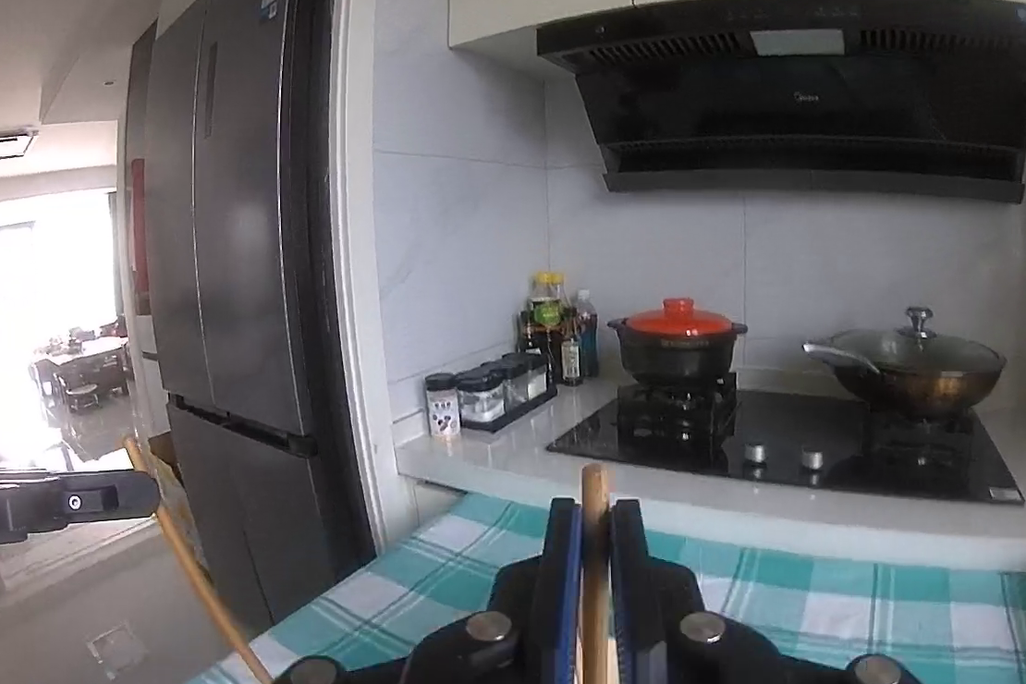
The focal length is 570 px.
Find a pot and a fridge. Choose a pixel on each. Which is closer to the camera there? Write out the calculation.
Pot: pixel (680, 343), depth ≈ 93.8 cm
Fridge: pixel (269, 472), depth ≈ 108.0 cm
Compare the depths: 93.8 < 108.0
Closer to the camera: pot
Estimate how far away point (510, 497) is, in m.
0.850
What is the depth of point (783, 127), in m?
0.959
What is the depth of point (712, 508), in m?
0.712
